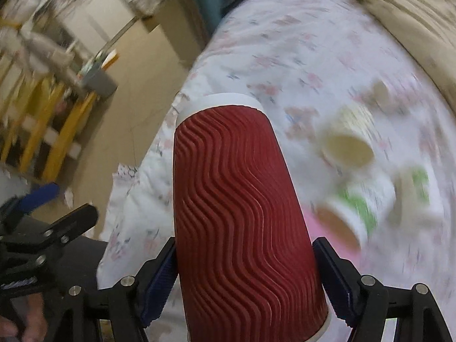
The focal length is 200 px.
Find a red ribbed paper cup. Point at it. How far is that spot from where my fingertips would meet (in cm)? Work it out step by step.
Where the fingertips would meet: pixel (249, 242), depth ≈ 12.9 cm
Red ribbed paper cup: pixel (255, 300), depth ≈ 6.7 cm
Ahead = object depth - fingertip depth = 6.7 - 12.9 = -6.2 cm
Right of the fingertips ≈ 0.2 cm
Down from the fingertips ≈ 0.5 cm
Total distance = √(ahead² + right² + down²) = √((-6.2)² + 0.2² + 0.5²) = 6.2 cm
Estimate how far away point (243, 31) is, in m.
0.337
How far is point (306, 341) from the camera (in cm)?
6.3
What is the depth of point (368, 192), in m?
0.191
